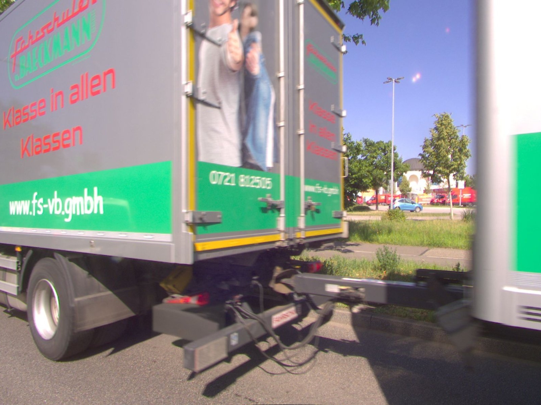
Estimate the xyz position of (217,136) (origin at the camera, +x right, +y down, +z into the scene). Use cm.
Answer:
(-35, -42, 222)

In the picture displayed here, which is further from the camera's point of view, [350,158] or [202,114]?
[350,158]

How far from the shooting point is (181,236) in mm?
2153

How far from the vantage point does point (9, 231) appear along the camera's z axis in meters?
3.98

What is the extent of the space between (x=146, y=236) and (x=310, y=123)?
1823 mm

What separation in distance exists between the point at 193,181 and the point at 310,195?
1400 millimetres

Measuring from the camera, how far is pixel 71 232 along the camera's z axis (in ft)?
9.91

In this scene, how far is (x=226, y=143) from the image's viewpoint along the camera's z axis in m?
2.30

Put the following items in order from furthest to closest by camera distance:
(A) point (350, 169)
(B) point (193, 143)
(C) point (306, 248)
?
(A) point (350, 169), (C) point (306, 248), (B) point (193, 143)

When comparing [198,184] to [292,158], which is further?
[292,158]

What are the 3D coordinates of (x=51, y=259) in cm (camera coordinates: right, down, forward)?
(-234, 59, 365)

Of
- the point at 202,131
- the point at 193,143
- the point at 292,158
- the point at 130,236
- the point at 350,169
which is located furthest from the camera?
the point at 350,169

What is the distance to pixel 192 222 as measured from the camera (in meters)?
2.11

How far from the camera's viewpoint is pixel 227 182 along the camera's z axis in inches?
89.2

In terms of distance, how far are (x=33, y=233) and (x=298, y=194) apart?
281 cm

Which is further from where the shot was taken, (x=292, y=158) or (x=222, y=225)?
(x=292, y=158)

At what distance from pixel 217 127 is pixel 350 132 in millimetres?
2260

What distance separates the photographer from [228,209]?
2.31m

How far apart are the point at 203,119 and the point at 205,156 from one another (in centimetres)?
24

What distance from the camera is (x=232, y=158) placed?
2331 mm

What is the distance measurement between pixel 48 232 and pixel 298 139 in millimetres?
2589

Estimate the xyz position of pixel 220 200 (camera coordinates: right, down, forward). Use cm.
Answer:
(-33, -1, 225)

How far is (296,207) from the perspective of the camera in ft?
9.91
